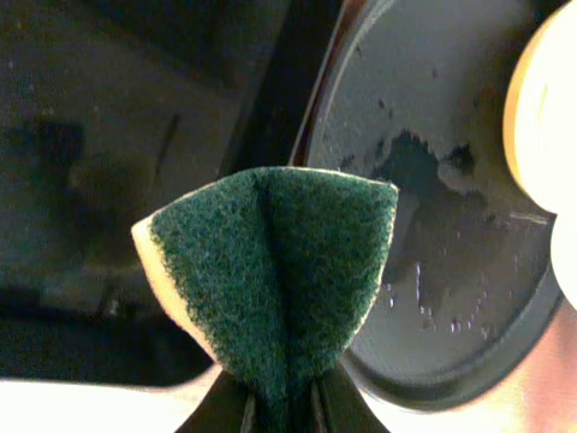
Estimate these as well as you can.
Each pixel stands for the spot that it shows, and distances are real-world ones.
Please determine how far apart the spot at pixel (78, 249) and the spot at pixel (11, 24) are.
9.6cm
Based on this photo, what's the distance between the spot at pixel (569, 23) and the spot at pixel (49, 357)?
42.0cm
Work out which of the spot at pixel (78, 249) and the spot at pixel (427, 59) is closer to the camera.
The spot at pixel (78, 249)
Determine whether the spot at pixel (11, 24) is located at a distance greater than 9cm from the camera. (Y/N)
Y
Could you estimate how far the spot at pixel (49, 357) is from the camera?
15.4cm
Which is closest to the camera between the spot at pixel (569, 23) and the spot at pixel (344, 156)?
The spot at pixel (344, 156)
